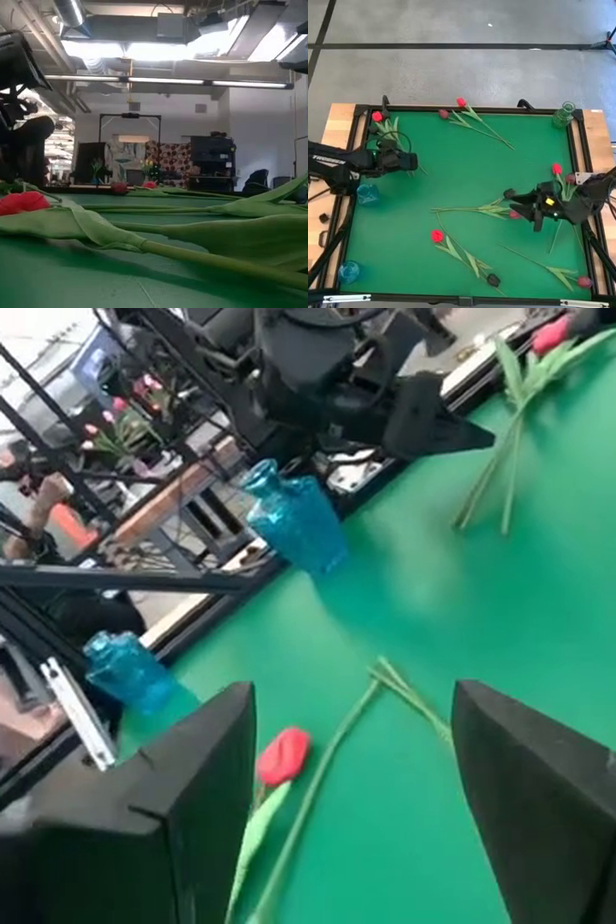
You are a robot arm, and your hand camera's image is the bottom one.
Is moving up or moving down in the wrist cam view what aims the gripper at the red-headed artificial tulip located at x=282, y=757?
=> Down.
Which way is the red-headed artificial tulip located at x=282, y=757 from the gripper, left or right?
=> Left.
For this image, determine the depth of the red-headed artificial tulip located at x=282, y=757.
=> Around 38.4 cm.
